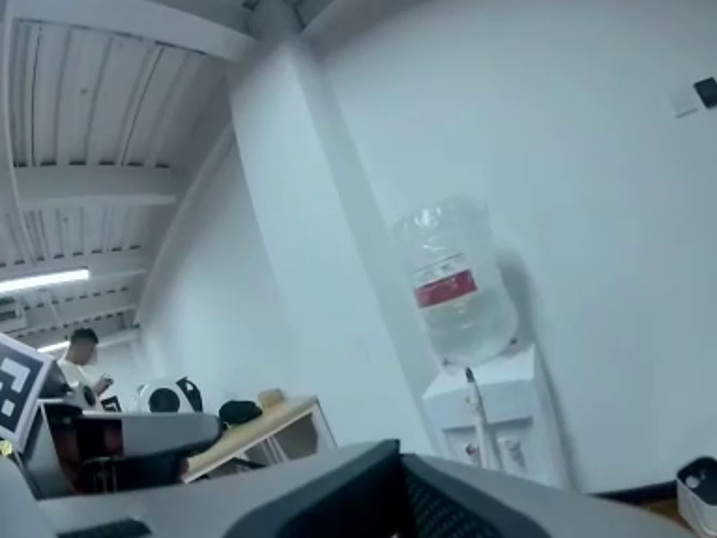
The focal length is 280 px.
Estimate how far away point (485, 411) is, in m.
0.66
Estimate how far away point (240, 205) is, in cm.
186.0
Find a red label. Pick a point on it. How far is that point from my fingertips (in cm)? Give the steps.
Where the fingertips would meet: pixel (384, 433), depth ≈ 10.7 cm
Red label: pixel (457, 285), depth ≈ 69.2 cm
Forward = object depth − fingertip depth = 69.2 − 10.7 = 58.5 cm
Right of the fingertips ≈ 14.7 cm
Down from the fingertips ≈ -9.1 cm
Total distance = √(forward² + right² + down²) = √(58.5² + 14.7² + (-9.1)²) = 61.0 cm
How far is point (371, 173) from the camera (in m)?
1.21
